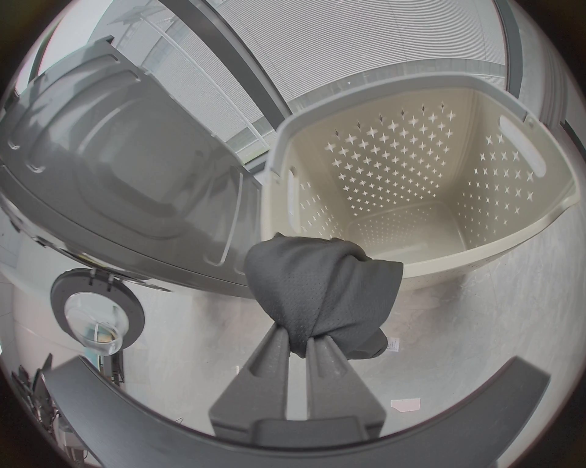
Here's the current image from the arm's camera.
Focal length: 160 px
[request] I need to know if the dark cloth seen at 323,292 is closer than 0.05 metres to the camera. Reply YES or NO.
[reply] NO
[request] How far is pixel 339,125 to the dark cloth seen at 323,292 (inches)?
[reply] Around 10.5 inches.
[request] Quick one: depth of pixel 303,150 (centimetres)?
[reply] Its depth is about 25.5 centimetres.
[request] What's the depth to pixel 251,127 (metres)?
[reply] Approximately 0.705 metres.
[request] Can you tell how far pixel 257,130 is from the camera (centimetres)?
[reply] Estimated at 72.4 centimetres.
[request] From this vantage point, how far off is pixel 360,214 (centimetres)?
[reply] Pixel 360,214 sits about 45.0 centimetres away.
